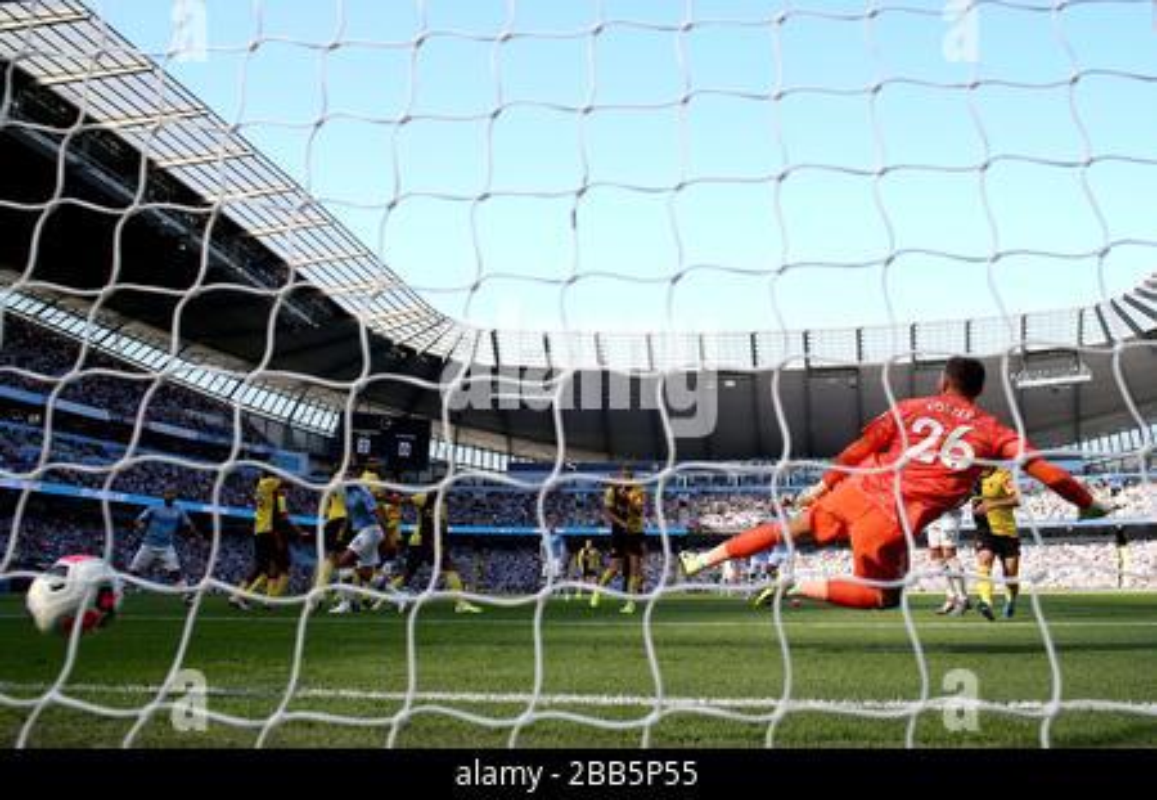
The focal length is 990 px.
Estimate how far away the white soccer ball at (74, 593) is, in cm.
342.3
